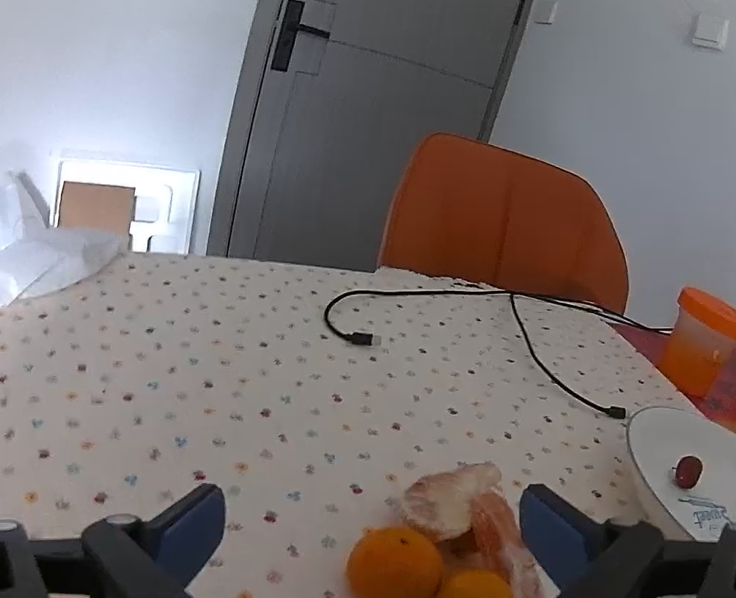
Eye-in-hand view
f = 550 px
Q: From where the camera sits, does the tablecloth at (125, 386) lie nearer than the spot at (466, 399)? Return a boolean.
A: True
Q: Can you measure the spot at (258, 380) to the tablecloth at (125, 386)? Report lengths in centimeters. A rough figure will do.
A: Approx. 9 cm.
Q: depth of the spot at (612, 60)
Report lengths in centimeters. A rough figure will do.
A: Approx. 131 cm.
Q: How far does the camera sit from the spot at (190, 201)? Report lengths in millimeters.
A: Approx. 1652 mm.
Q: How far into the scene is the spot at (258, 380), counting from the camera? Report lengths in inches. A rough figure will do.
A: Approx. 14 in.
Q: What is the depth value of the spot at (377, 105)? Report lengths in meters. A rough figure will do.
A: Approx. 1.72 m.
